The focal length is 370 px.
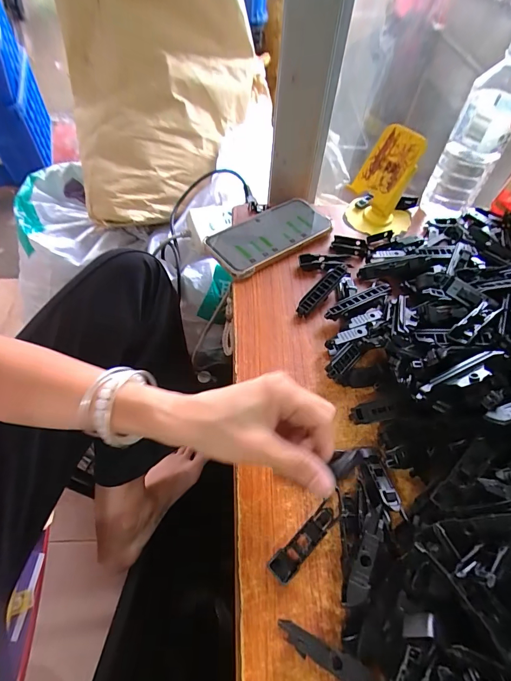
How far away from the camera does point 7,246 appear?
132.2cm

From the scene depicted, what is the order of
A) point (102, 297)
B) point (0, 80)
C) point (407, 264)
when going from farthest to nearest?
point (0, 80) > point (407, 264) > point (102, 297)

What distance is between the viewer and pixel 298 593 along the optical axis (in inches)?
10.14

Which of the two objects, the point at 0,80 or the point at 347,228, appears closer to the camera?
the point at 347,228

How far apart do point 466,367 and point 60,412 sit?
32.3 centimetres

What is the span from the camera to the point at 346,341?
36.6 cm

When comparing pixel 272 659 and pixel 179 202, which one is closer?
pixel 272 659

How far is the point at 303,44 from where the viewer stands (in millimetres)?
403

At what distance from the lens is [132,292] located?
0.41 m

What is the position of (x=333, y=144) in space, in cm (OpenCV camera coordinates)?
(17.0, -42.5, 79.4)

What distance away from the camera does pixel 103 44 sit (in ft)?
2.15

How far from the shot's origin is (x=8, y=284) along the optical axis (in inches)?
47.05

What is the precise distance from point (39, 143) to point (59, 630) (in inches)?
67.59

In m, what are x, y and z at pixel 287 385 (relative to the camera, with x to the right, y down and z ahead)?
(0.021, 0.030, 0.244)

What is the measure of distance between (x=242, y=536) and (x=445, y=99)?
63.5 cm

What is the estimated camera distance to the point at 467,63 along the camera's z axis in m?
0.48

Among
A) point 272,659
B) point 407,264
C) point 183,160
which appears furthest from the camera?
point 183,160

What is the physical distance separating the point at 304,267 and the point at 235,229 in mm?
106

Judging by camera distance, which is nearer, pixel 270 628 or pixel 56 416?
pixel 270 628

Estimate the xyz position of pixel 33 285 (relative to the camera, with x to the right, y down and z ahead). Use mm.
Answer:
(-470, -116, 774)

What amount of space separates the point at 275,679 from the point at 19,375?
0.28 metres

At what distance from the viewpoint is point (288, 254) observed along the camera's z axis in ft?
1.54

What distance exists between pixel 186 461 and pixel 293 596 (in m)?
0.35
